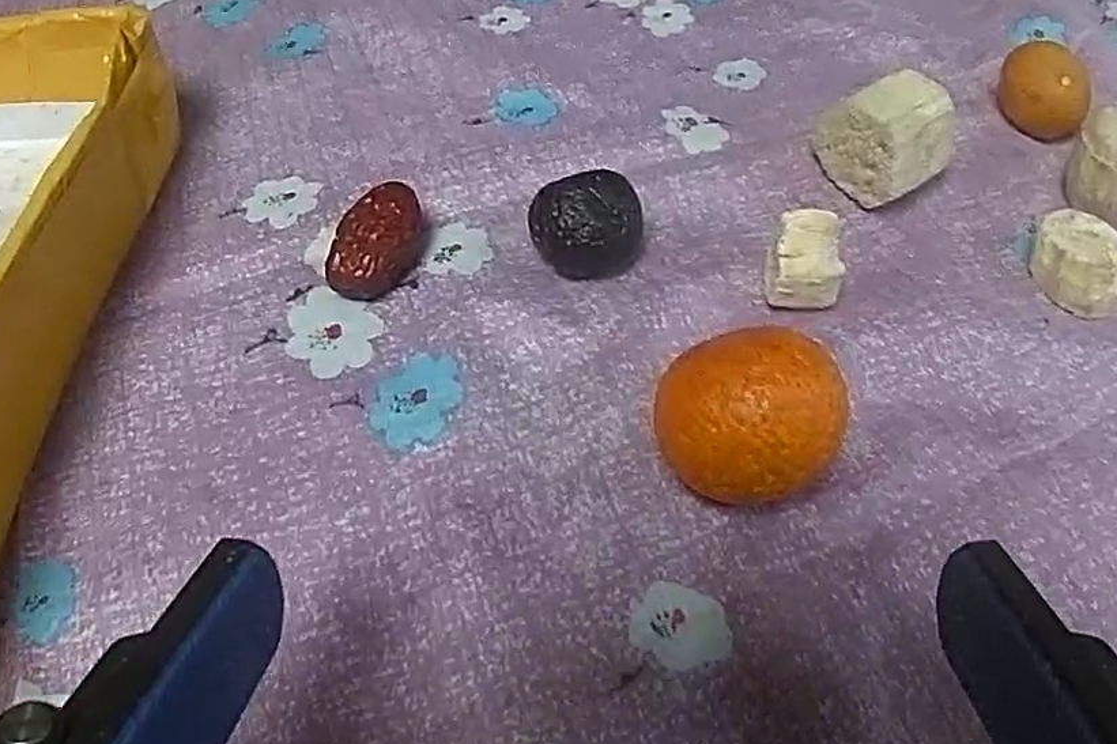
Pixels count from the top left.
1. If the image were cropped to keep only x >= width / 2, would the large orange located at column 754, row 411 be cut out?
no
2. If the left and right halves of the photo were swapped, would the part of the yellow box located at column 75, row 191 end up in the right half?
yes
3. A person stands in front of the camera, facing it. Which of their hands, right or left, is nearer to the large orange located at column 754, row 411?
left
